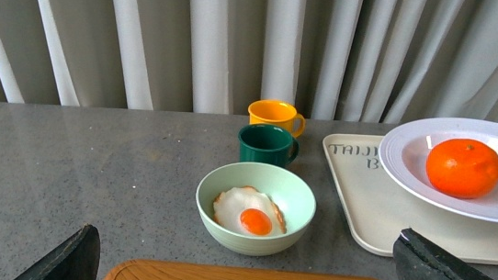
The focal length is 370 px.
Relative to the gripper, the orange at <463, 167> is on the right.
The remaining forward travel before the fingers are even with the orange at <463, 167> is 11.0 in.
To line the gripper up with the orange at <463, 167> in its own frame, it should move 11.1 in to the right and 5.7 in down.
